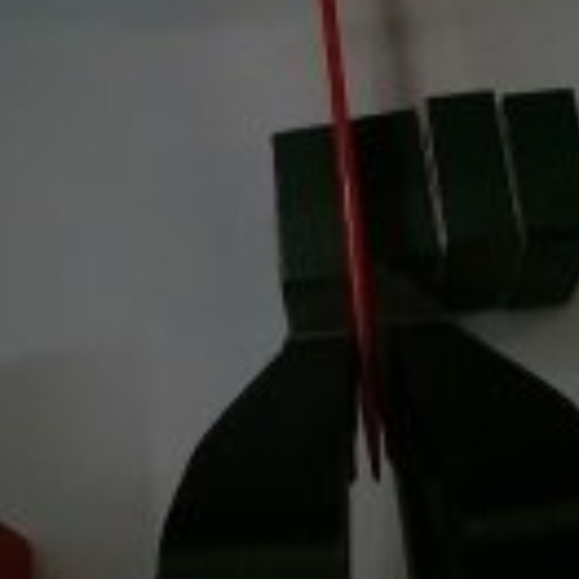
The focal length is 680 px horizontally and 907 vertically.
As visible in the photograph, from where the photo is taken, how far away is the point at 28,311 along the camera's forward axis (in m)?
0.205

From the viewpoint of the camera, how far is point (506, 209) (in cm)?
15.8

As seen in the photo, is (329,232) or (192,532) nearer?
(192,532)

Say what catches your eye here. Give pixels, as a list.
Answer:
- knife (324, 11)

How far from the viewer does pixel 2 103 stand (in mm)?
231

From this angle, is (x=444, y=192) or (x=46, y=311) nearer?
(x=444, y=192)

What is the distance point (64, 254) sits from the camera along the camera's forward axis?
8.26 inches

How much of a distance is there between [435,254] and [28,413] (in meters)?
0.116

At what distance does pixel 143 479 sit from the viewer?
0.185m

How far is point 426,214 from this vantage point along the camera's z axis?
6.29 inches

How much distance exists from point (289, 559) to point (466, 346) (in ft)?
0.146

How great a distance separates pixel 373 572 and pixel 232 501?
10.3 centimetres

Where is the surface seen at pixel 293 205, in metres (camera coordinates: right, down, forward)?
(0.001, -0.015, 0.165)

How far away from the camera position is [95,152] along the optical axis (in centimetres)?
22.0

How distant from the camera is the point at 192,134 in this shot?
0.716 ft

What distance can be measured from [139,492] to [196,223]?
0.060 meters

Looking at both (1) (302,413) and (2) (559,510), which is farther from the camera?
(1) (302,413)

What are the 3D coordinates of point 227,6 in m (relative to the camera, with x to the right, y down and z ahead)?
(-0.021, -0.073, 0.234)
